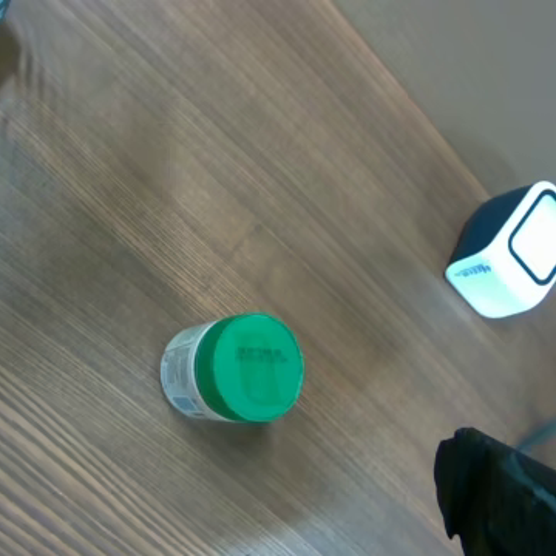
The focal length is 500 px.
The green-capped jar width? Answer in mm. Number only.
61
